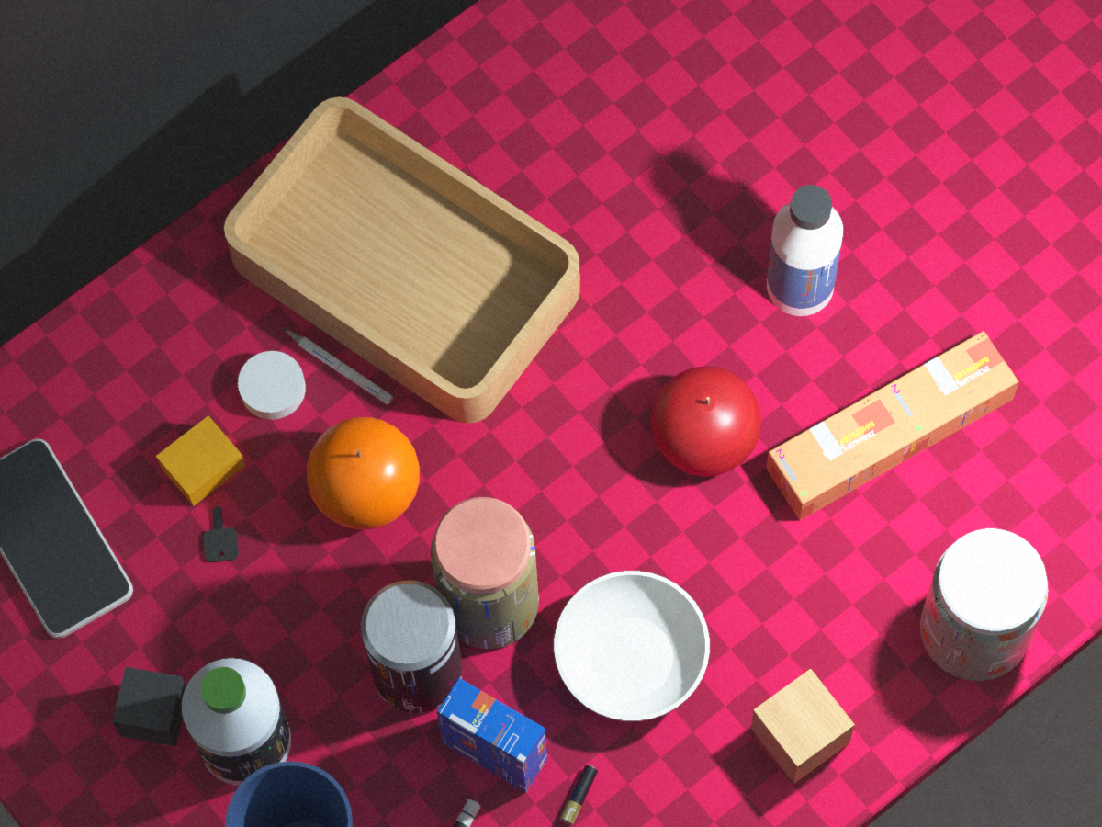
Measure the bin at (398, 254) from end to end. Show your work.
True span ≈ 25.1 cm
Edge pixels: (268, 166), (539, 350)
Span in the image = √((539 - 268)² + (350 - 166)²) = 328 px
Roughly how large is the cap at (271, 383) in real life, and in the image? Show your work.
True span ≈ 5.4 cm
Edge pixels: (261, 353), (282, 417)
Span in the image = √((282 - 261)² + (417 - 353)²) = 67 px
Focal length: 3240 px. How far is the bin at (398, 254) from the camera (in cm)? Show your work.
Distance = focal length · true span / span in the image = 3240 · 25.1 / 328 = 247.9 cm
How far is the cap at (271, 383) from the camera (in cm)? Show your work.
Distance = focal length · true span / span in the image = 3240 · 5.4 / 67 = 261.1 cm
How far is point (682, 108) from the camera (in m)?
2.54
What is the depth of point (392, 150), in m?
2.50
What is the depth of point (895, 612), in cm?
239.0
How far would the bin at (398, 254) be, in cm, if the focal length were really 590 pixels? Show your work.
Distance = focal length · true span / span in the image = 590 · 25.1 / 328 = 45.1 cm
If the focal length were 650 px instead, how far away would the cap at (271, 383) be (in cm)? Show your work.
Distance = focal length · true span / span in the image = 650 · 5.4 / 67 = 52.4 cm
